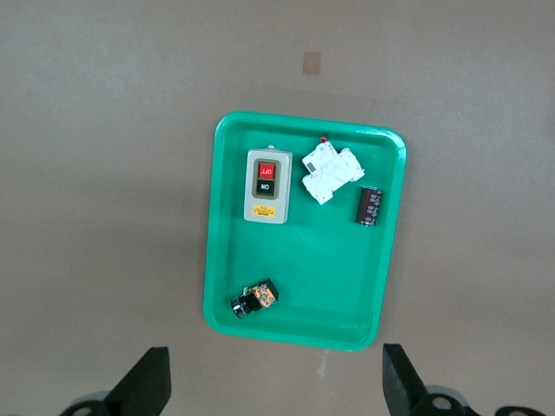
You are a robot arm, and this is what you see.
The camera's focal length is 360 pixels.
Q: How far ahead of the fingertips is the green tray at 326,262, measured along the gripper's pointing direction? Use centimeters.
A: 37.9 cm
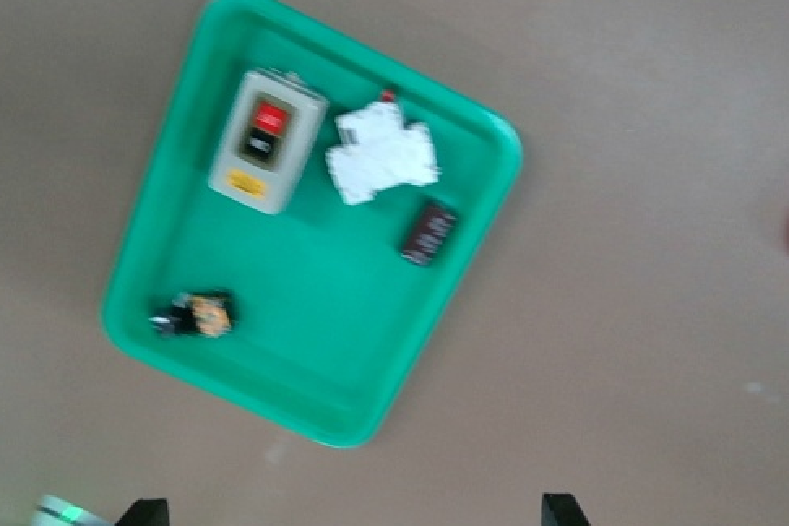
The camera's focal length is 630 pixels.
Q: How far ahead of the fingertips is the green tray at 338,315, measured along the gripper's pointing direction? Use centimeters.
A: 39.8 cm
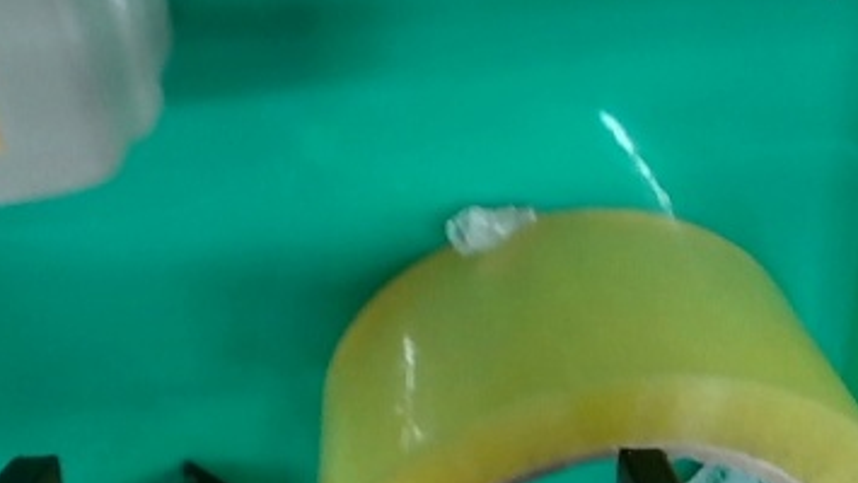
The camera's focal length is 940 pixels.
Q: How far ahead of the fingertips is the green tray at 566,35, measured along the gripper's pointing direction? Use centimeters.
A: 1.0 cm
